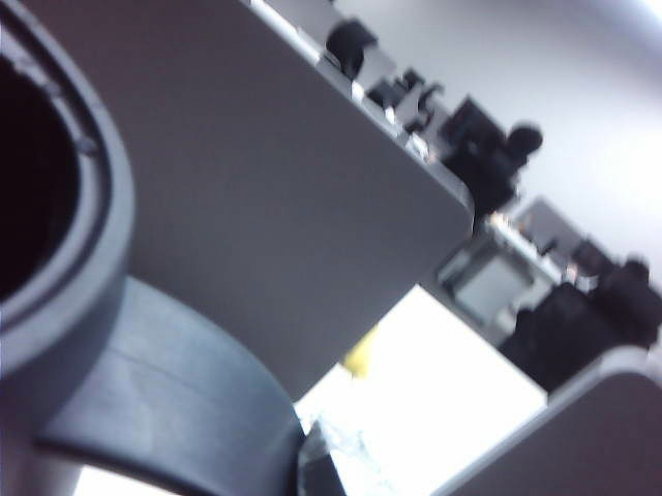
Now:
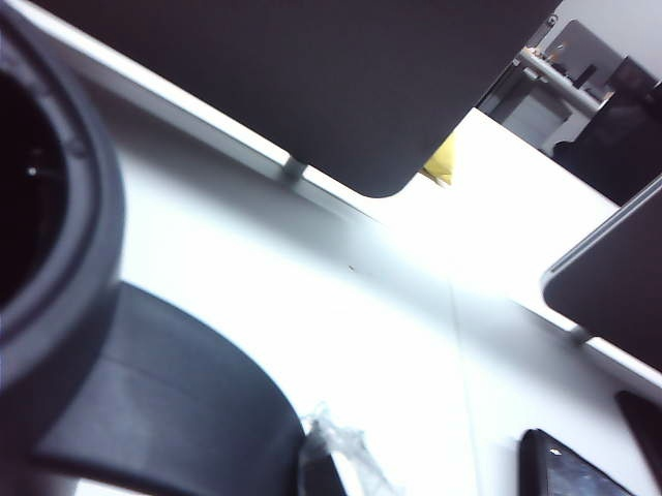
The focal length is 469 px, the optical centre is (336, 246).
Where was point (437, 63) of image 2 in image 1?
[324, 313]
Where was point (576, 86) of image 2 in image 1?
[541, 254]
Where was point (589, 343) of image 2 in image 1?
out of view
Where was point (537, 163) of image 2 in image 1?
[472, 347]
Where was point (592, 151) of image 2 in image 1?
[539, 329]
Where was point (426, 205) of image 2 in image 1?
[336, 400]
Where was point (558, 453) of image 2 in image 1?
out of view
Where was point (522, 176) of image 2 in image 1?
[452, 362]
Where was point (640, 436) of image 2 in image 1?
out of view
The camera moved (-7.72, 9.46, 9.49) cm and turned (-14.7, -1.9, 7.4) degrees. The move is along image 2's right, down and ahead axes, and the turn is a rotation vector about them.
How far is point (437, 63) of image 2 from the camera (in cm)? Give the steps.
Same point in image 1: (324, 313)
Lens distortion: small
With the camera's turn undone = (324, 313) rotated by (14.7, 1.9, -7.4) degrees = (341, 192)
Disparity in y = 192 - 63 = 129 px
Pixels from centre = 192 - 246 = -54 px
Depth = (focal length × move down - pixels from centre × move ahead) / disparity = (469 × 9.46 - (-54) × 9.49) / 129 = (4436.74 - (-512.46)) / 129 = 4949.2 / 129 = 38.4 cm
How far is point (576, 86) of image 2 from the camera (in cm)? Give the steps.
Same point in image 1: (541, 254)
Lens distortion: small
With the camera's turn undone = (541, 254) rotated by (14.7, 1.9, -7.4) degrees = (559, 101)
Disparity in x = 559 - 576 = -17 px
Pixels from centre = 559 - 336 = 223 px
Depth = (focal length × move right - pixels from centre × move ahead) / disparity = (469 × (-7.72) - 223 × 9.49) / (-17) = (-3620.68 - 2116.27) / (-17) = -5736.95 / (-17) = 337.5 cm
